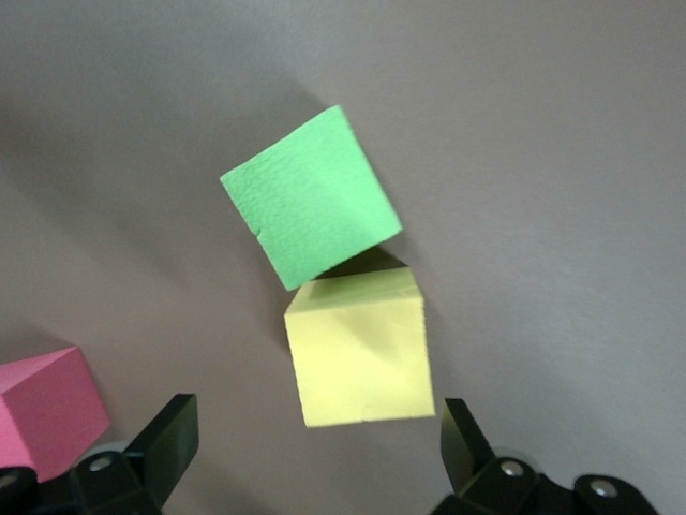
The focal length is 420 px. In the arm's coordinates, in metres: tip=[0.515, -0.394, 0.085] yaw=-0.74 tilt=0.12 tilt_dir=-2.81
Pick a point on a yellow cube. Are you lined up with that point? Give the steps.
Yellow cube: at (360, 346)
Where the gripper would land: (328, 381)
Error right in the picture: about 0.015 m
Error up in the picture: about 0.018 m
Picture right, in the arm's axes = (cos(yaw), sin(yaw)) = (cos(-0.74), sin(-0.74)) = (0.738, -0.674)
Picture up, in the arm's axes = (-sin(yaw), cos(yaw)) = (0.674, 0.738)
Move = error right * picture right + error up * picture up = 0.015 * (0.738, -0.674) + 0.018 * (0.674, 0.738) = (0.023, 0.003) m
Target = tip + move = (0.515, -0.394) + (0.023, 0.003) = (0.538, -0.391) m
Length of the move = sqrt(0.023^2 + 0.003^2) = 0.023 m
Lined up (within 0.02 m)? 0.023 >= 0.02, so no
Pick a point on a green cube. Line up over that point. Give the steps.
Green cube: at (311, 196)
Where the gripper would land: (328, 381)
Error right in the picture: about -0.005 m
Error up in the picture: about 0.086 m
Picture right, in the arm's axes = (cos(yaw), sin(yaw)) = (cos(-0.74), sin(-0.74)) = (0.738, -0.674)
Picture up, in the arm's axes = (-sin(yaw), cos(yaw)) = (0.674, 0.738)
Move = error right * picture right + error up * picture up = -0.005 * (0.738, -0.674) + 0.086 * (0.674, 0.738) = (0.054, 0.067) m
Target = tip + move = (0.515, -0.394) + (0.054, 0.067) = (0.569, -0.327) m
Length of the move = sqrt(0.054^2 + 0.067^2) = 0.086 m
Lined up before the move (within 0.02 m)? 0.086 >= 0.02, so no
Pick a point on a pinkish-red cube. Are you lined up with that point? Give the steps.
Pinkish-red cube: at (43, 407)
Where the gripper would land: (328, 381)
Error right in the picture: about -0.166 m
Error up in the picture: about -0.031 m
Picture right, in the arm's axes = (cos(yaw), sin(yaw)) = (cos(-0.74), sin(-0.74)) = (0.738, -0.674)
Picture up, in the arm's axes = (-sin(yaw), cos(yaw)) = (0.674, 0.738)
Move = error right * picture right + error up * picture up = -0.166 * (0.738, -0.674) + (-0.031) * (0.674, 0.738) = (-0.143, 0.089) m
Target = tip + move = (0.515, -0.394) + (-0.143, 0.089) = (0.372, -0.305) m
Length of the move = sqrt((-0.143)^2 + 0.089^2) = 0.168 m
Lined up (within 0.02 m)? 0.168 >= 0.02, so no
